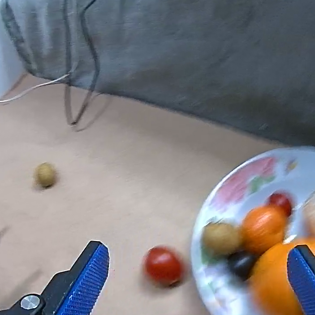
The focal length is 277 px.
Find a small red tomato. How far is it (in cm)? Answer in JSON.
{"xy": [281, 202], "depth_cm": 22.3}
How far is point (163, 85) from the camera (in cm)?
31.4
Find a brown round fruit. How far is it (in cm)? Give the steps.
Position in the image: (221, 239)
Edges: (201, 240), (242, 240)
Size in pixels = 242 − 201 = 41 px
Real size ≈ 3.0 cm
Depth = focal length × real size / size in pixels = 277 × 3.0 / 41 = 20.3 cm
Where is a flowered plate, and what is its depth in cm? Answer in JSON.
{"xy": [239, 178], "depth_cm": 23.9}
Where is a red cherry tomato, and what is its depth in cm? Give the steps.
Position in the image: (163, 266)
Edges: (142, 261), (184, 272)
Size in pixels = √((184 − 142)² + (272 − 261)²) = 43 px
Real size ≈ 3.4 cm
Depth = focal length × real size / size in pixels = 277 × 3.4 / 43 = 21.9 cm
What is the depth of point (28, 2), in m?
0.295
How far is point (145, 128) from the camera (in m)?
0.326
